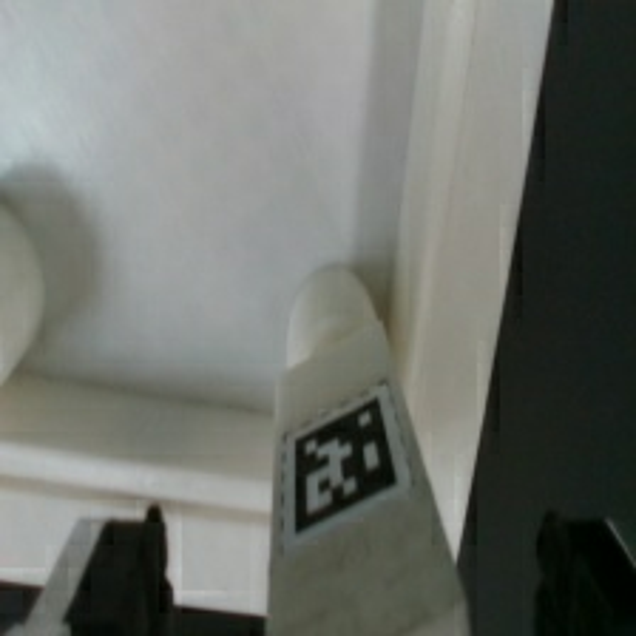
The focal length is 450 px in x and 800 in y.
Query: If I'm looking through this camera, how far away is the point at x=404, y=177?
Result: Approx. 15.3 centimeters.
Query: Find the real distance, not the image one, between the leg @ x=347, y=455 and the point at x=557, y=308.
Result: Approx. 11.0 centimeters.
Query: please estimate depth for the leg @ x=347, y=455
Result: Approx. 9.7 centimeters.
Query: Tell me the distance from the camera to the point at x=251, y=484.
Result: Approx. 14.7 centimeters.
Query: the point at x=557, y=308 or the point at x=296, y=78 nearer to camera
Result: The point at x=296, y=78.
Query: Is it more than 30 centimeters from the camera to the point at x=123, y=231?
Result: No.
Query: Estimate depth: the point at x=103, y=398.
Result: Approx. 15.9 centimeters.
